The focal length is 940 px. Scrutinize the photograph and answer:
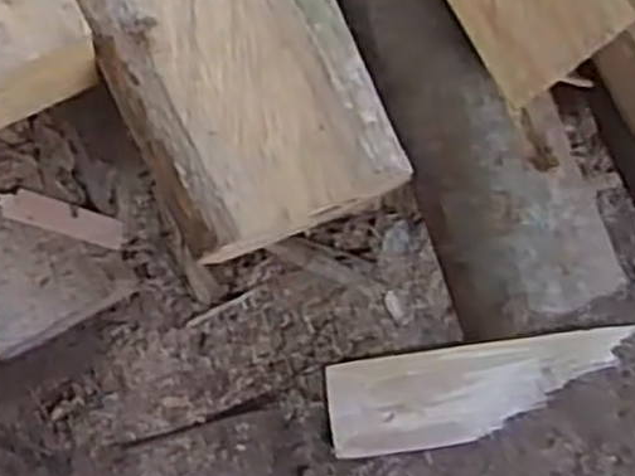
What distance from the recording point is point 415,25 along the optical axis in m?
0.971

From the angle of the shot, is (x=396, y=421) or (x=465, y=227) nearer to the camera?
(x=465, y=227)

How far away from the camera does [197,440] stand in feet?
4.516

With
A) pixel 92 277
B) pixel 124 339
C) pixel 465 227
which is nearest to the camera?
pixel 465 227

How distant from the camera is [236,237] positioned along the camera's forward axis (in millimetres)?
898

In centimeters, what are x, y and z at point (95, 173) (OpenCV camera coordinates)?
(-28.2, -8.2, 118.3)

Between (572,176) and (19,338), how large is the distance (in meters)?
0.656

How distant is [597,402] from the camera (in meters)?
1.375

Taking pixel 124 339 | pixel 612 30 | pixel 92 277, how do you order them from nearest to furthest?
pixel 612 30, pixel 92 277, pixel 124 339

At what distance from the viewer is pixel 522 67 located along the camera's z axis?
0.869 metres

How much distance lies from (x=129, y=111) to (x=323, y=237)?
44.3 cm

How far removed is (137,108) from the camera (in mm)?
902

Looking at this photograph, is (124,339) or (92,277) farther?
(124,339)

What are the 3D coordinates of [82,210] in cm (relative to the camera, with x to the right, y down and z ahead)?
(-29.2, -3.4, 115.7)

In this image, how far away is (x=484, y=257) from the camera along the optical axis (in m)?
0.955

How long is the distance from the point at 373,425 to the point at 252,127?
608mm

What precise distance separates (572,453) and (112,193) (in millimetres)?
749

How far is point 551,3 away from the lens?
0.844 m

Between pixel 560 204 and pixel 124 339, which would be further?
pixel 124 339

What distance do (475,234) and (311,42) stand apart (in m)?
0.256

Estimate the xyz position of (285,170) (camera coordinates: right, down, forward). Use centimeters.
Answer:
(-3.0, -6.3, 88.2)

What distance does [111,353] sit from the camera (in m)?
1.323

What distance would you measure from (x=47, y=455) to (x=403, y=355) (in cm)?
54.7
